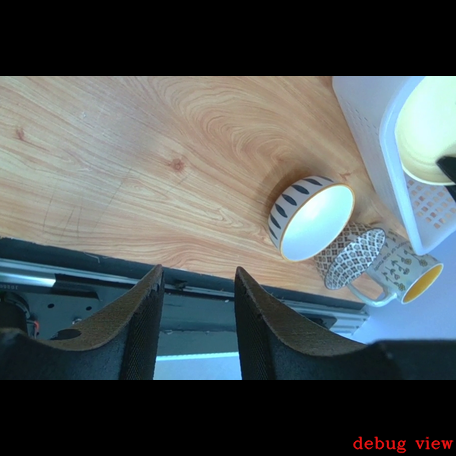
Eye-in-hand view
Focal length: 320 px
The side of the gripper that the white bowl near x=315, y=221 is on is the right.
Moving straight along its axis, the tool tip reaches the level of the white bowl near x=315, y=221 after 8 inches.
